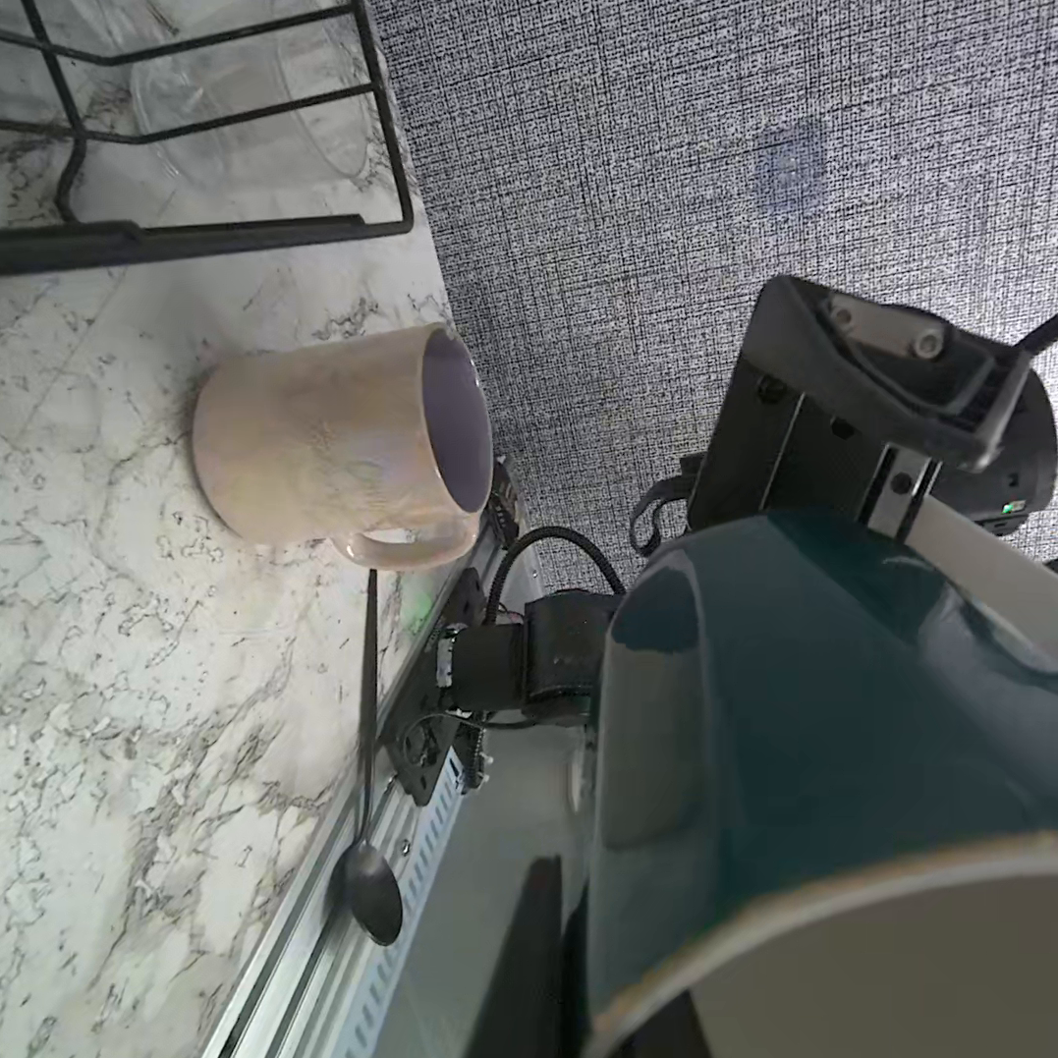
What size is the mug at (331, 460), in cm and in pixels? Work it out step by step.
Real span ≈ 13.7 cm
Endpoints: (201, 483), (490, 434)
Apparent span = √((490 - 201)² + (483 - 434)²) = 293 px
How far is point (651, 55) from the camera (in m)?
0.595
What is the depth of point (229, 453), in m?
0.290
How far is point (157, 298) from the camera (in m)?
0.291
